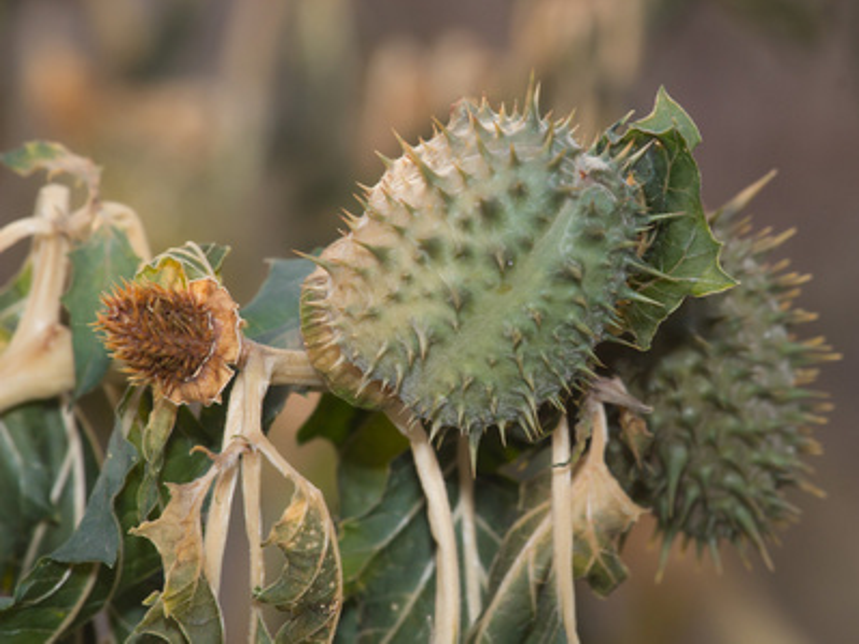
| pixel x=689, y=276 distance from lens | 196 mm |
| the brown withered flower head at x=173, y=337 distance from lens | 189 mm |
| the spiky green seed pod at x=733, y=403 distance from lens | 223 mm |
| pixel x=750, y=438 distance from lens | 225 mm |
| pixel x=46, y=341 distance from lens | 222 mm |
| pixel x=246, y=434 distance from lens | 192 mm |
